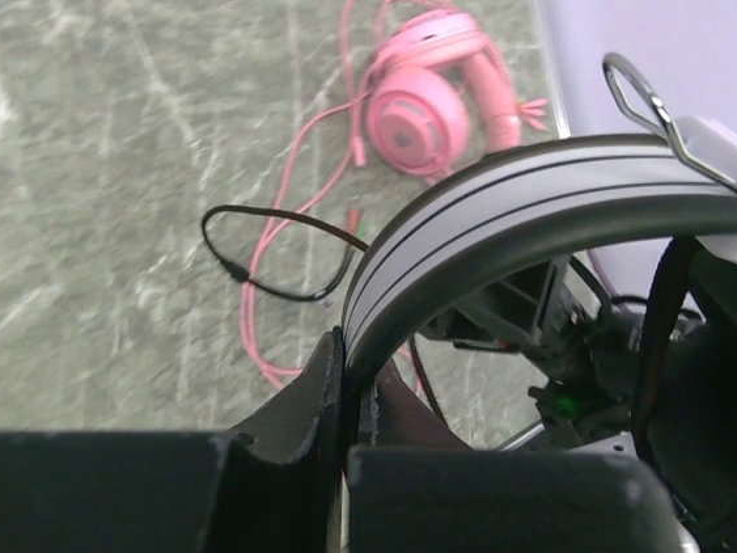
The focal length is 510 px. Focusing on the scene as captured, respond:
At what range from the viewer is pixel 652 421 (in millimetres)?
188

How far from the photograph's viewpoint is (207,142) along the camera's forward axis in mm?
453

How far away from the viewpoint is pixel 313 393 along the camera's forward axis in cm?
10.1

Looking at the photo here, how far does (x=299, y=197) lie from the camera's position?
19.58 inches

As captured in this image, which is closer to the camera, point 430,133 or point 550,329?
point 550,329

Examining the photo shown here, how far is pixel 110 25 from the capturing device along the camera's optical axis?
16.42 inches

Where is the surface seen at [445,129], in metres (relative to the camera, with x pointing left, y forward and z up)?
(-0.072, 0.476, 0.137)

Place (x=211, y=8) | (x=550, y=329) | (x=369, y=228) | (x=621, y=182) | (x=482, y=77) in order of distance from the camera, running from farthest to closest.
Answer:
(x=482, y=77) > (x=369, y=228) > (x=211, y=8) > (x=550, y=329) > (x=621, y=182)

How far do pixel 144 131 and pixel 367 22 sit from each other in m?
0.27

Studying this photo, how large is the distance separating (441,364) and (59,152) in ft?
1.37

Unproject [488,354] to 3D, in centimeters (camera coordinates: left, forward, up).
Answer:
(-14.8, 62.1, -9.5)

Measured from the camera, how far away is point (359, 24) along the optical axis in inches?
21.57

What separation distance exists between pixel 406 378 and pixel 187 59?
1.219 feet

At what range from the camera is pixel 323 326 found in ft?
1.65

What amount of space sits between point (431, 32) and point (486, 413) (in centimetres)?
42.4

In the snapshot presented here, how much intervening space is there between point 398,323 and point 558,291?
0.23m

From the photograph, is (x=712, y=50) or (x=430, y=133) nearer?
(x=430, y=133)

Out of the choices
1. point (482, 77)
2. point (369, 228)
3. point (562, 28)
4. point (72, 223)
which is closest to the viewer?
point (72, 223)

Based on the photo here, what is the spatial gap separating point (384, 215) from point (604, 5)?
18.09 inches

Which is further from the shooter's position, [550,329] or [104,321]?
[104,321]

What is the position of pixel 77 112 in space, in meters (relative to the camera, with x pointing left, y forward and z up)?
(0.224, 0.401, 0.127)

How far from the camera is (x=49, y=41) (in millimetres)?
394

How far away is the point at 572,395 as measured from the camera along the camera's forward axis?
1.207 ft
